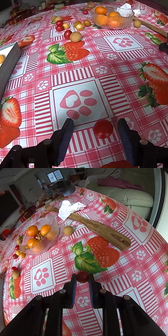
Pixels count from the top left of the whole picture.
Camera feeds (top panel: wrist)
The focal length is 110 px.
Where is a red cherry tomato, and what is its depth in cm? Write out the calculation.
Pixel: (103, 129)
Edges: (95, 136), (110, 121)
Size in pixels = √((110 - 95)² + (136 - 121)²) = 21 px
Actual size ≈ 2.2 cm
Distance = focal length × actual size / size in pixels = 110 × 2.2 / 21 = 11.5 cm
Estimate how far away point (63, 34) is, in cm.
25.7
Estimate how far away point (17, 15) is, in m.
1.98
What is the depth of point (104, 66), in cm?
18.0
